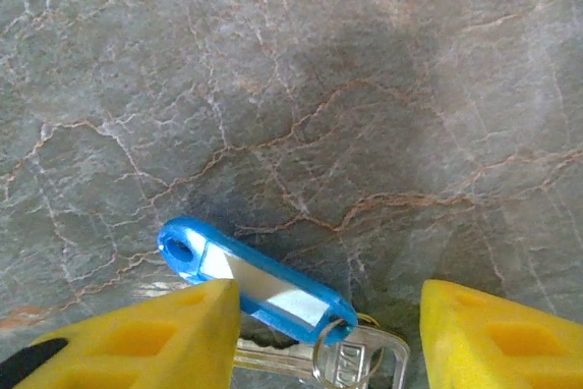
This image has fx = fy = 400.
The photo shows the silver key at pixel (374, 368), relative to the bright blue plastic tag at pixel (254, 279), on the right.
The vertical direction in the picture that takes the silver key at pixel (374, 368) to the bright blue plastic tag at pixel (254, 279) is up.
